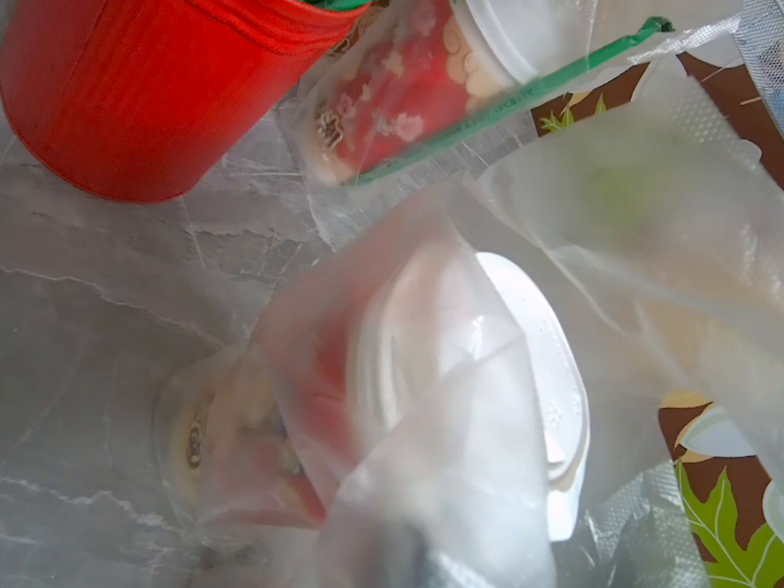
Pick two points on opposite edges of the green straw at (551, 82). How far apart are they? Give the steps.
Actual size ≈ 20.3 cm
Edges: (364, 183), (668, 21)
Size in the image = √((668 − 364)² + (183 − 21)²) = 344 px
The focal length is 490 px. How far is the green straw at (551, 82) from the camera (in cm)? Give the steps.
Depth = focal length × actual size / size in the image = 490 × 20.3 / 344 = 28.9 cm
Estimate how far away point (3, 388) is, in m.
0.199
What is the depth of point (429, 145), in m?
0.319
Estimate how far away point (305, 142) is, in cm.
35.1
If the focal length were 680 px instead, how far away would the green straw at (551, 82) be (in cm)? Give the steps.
Depth = focal length × actual size / size in the image = 680 × 20.3 / 344 = 40.1 cm
